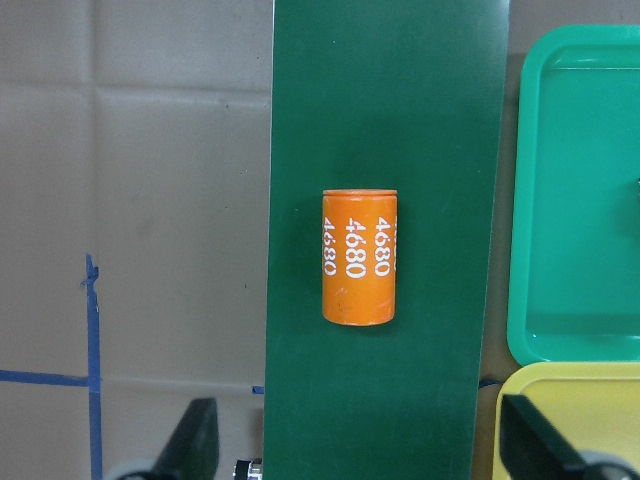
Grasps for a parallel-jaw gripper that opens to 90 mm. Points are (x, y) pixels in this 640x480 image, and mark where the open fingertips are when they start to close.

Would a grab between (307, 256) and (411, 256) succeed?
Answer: Yes

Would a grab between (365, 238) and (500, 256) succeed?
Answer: No

